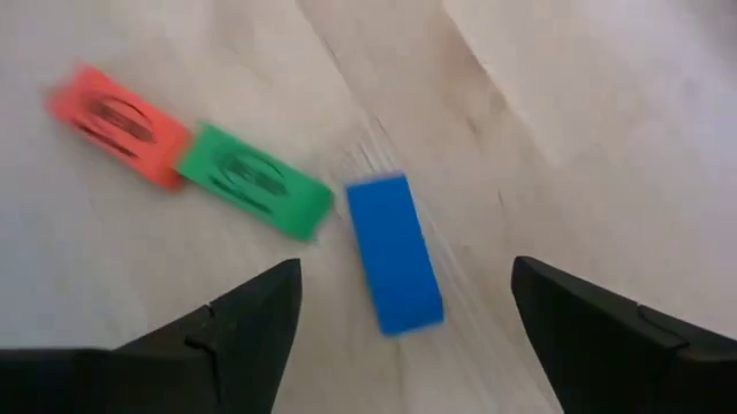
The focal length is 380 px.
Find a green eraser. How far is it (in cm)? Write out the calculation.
Pixel: (285, 197)
Endpoints: (191, 145), (322, 218)
Size in pixels = √((322 − 191)² + (218 − 145)²) = 150 px
Actual size ≈ 4.9 cm
Distance = focal length × actual size ÷ size in pixels = 380 × 4.9 ÷ 150 = 12.4 cm
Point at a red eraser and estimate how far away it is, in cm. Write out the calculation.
Pixel: (136, 132)
Endpoints: (108, 151), (142, 100)
Size in pixels = √((142 − 108)² + (151 − 100)²) = 61 px
Actual size ≈ 2.0 cm
Distance = focal length × actual size ÷ size in pixels = 380 × 2.0 ÷ 61 = 12.5 cm
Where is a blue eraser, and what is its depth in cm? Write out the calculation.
Pixel: (400, 276)
Endpoints: (374, 181), (415, 328)
Size in pixels = √((415 − 374)² + (328 − 181)²) = 153 px
Actual size ≈ 4.9 cm
Distance = focal length × actual size ÷ size in pixels = 380 × 4.9 ÷ 153 = 12.2 cm
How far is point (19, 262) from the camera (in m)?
0.118
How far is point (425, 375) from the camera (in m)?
0.119
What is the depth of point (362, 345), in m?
0.120
